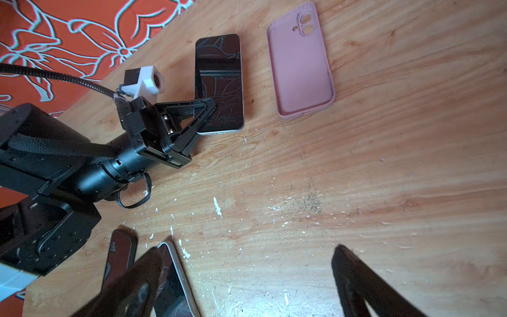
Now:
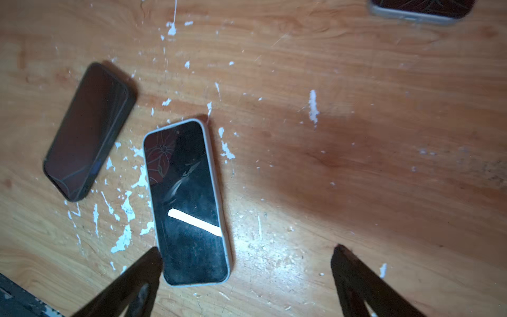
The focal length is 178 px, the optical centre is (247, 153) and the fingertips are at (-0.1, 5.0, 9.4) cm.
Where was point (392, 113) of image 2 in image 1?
[252, 193]
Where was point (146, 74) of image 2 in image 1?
[139, 224]
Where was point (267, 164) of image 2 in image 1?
[206, 252]
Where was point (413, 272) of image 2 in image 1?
[301, 291]
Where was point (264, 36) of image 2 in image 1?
[185, 178]
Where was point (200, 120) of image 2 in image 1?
[166, 242]
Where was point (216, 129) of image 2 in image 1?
[177, 241]
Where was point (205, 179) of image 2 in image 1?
[176, 281]
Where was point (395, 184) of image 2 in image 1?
[269, 234]
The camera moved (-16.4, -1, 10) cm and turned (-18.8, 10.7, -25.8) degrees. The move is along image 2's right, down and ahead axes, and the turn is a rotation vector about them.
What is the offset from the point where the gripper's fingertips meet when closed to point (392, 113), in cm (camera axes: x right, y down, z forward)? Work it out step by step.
Match in image 1: (252, 193)
Lens distortion: small
With the camera's turn undone = (252, 193) rotated by (18.8, -10.7, 25.8) degrees = (215, 127)
Parallax in x = 215 - 392 = -177 px
Pixels from centre = 215 - 247 = -32 px
Depth = (focal length · move right - pixels from centre · move ahead) / parallax = (178 · (-16.4) - (-32) · 10) / (-177) = (-2919.2 - (-320)) / (-177) = -2599.2 / (-177) = 14.7 cm
Right of the camera ≈ 12.0 cm
Down from the camera ≈ -3.1 cm
From the fingertips = (right, down, depth) - fingertips = (12.0, -3.1, 14.7) - (-0.1, 5.0, 9.4) = (12.1, -8.1, 5.3) cm
Between the fingers? no
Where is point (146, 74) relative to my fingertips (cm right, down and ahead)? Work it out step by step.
Match in image 1: (139, 224)
Lens distortion: small
With the camera's turn undone = (139, 224) rotated by (18.8, -10.7, 25.8) degrees = (82, 103)
Parallax in x = 82 - 146 = -64 px
Pixels from centre = 82 - 247 = -165 px
Depth = (focal length · move right - pixels from centre · move ahead) / parallax = (178 · (-16.4) - (-165) · 10) / (-64) = (-2919.2 - (-1650)) / (-64) = -1269.2 / (-64) = 19.8 cm
Right of the camera ≈ -11.3 cm
Down from the camera ≈ -8.3 cm
From the fingertips = (right, down, depth) - fingertips = (-11.3, -8.3, 19.8) - (-0.1, 5.0, 9.4) = (-11.2, -13.3, 10.4) cm
Between the fingers? no
